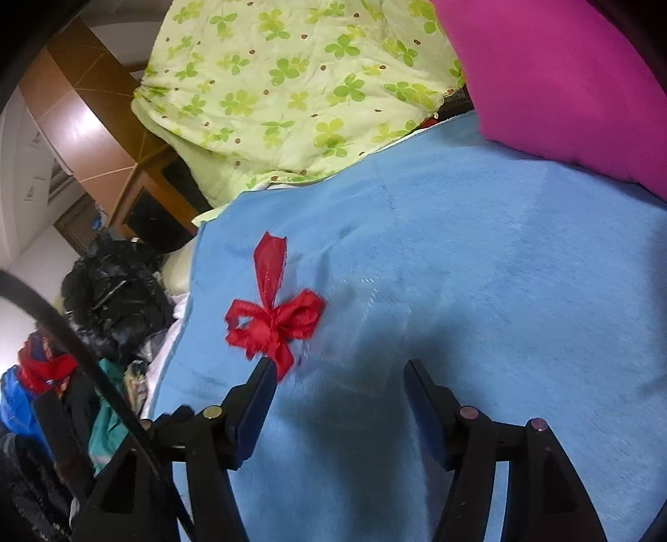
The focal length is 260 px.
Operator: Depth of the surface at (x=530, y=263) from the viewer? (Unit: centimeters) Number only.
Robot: 16
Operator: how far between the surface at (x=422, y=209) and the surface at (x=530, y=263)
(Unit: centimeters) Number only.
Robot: 15
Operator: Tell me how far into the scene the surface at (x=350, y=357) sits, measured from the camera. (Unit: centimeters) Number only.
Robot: 21
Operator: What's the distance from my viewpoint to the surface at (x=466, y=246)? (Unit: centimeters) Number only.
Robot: 21
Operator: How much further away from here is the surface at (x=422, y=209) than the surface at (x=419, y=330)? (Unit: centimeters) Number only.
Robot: 9
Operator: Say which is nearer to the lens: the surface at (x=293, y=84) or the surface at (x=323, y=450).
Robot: surface at (x=323, y=450)
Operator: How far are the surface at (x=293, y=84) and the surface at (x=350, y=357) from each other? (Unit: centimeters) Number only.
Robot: 84
